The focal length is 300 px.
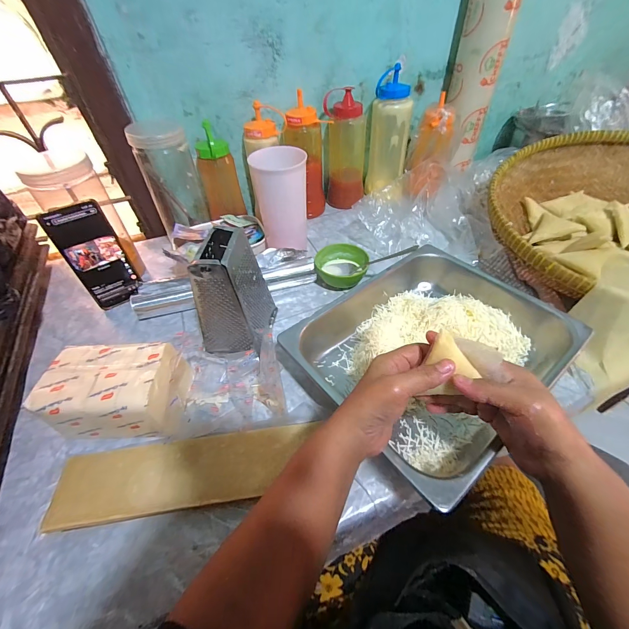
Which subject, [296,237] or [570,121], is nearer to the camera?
[296,237]

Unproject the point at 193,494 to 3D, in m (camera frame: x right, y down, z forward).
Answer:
(-0.128, 0.189, 0.320)

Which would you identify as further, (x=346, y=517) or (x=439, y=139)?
(x=439, y=139)

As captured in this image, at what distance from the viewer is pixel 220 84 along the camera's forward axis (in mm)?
535

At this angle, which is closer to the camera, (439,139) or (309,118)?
(309,118)

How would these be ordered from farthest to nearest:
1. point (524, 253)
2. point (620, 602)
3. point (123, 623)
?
point (524, 253) > point (123, 623) > point (620, 602)

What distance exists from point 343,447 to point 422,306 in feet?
0.925

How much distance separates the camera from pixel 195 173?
581mm

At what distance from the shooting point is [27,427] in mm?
388

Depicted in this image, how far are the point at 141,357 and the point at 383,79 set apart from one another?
66.6cm

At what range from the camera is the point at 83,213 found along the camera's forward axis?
44.6 cm

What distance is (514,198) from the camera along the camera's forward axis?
2.043ft

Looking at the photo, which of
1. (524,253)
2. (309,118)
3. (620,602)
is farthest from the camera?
(309,118)

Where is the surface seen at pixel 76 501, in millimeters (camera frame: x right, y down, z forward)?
(-248, 195, 318)

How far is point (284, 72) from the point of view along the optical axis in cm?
55.6

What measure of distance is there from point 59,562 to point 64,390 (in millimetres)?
164

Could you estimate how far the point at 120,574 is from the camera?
28.8 cm

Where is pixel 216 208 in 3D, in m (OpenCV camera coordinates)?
(-0.204, -0.222, 0.636)

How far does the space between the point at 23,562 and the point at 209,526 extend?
0.176 m

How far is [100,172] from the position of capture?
60.8cm

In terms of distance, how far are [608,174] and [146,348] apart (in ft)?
2.975

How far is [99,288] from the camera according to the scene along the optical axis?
498 mm

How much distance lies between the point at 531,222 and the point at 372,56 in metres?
0.451
